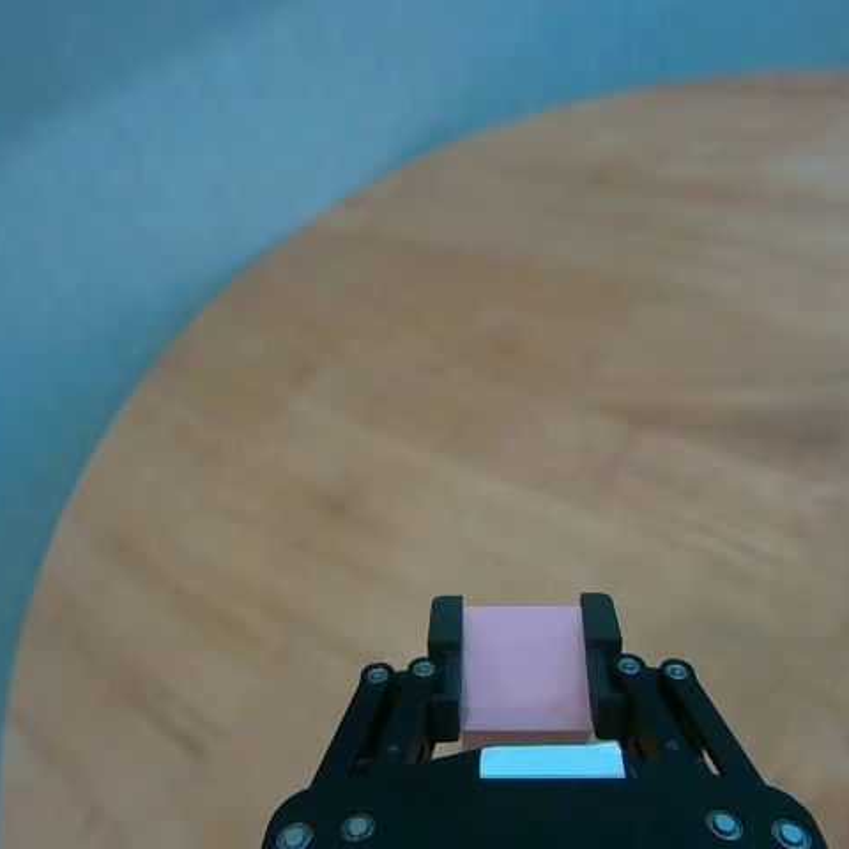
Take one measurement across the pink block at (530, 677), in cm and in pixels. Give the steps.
True size ≈ 2.7 cm
Edge pixels: (464, 677), (586, 677)
Apparent size = 586 − 464 = 122 px
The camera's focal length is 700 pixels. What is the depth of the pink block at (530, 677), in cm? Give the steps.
Distance from the camera = focal length × true size ÷ apparent size = 700 × 2.7 ÷ 122 = 15.5 cm
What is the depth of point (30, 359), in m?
0.387
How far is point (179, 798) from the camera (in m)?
0.231
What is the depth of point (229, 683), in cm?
25.6
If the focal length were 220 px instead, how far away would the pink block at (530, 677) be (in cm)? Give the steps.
Distance from the camera = focal length × true size ÷ apparent size = 220 × 2.7 ÷ 122 = 4.9 cm
